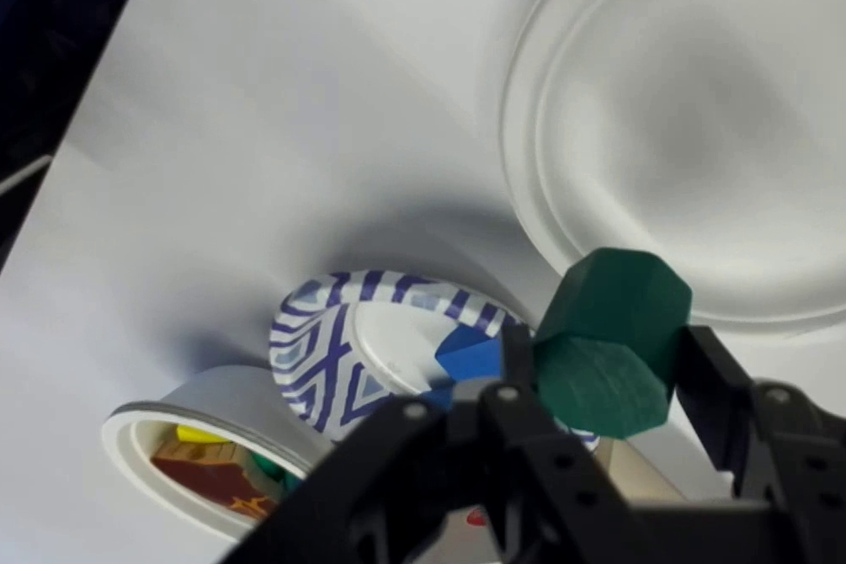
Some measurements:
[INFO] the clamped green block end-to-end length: 53 millimetres
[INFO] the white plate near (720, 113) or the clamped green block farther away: The white plate
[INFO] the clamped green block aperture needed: 36 millimetres
